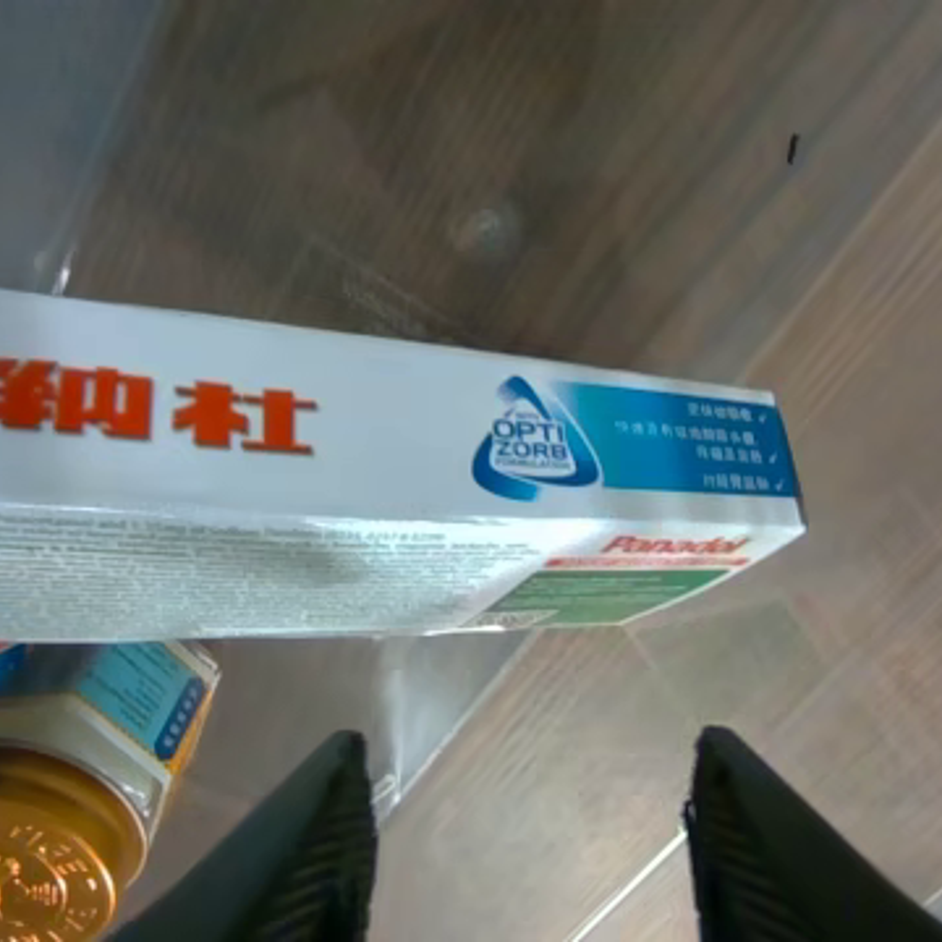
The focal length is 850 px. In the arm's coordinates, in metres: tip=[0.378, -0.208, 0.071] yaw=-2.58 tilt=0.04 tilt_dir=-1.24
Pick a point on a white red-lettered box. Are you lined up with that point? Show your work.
White red-lettered box: pixel (9, 467)
Going straight down, the gripper lands at: (531, 607)
Gap right in the image ~ -0.049 m
Gap up in the image ~ 0.037 m
Image right, in the arm's axes = (cos(yaw), sin(yaw)) = (cos(-2.58), sin(-2.58)) = (-0.846, -0.533)
Image up, in the arm's axes = (-sin(yaw), cos(yaw)) = (0.533, -0.846)
Move = gap right * image right + gap up * image up = -0.049 * (-0.846, -0.533) + 0.037 * (0.533, -0.846) = (0.061, -0.005) m
Goal = tip + move = (0.378, -0.208) + (0.061, -0.005) = (0.439, -0.213) m
Distance to move = sqrt(0.061**2 + (-0.005)**2) = 0.061 m
Lined up (within 0.02 m)? 0.061 >= 0.02, so no
